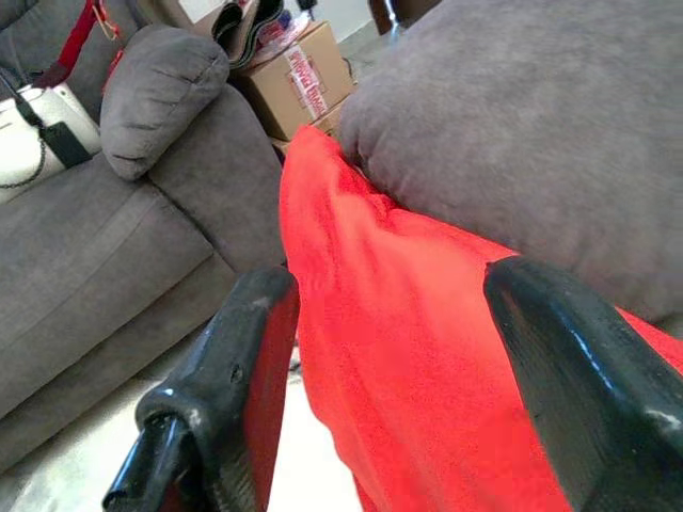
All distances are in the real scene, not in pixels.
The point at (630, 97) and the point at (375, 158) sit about 155 mm from each other.
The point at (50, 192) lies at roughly 890 mm from the camera.
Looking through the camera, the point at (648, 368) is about 60 mm away.
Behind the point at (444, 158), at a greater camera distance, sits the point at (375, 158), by 52 mm.
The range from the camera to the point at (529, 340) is 83 mm.
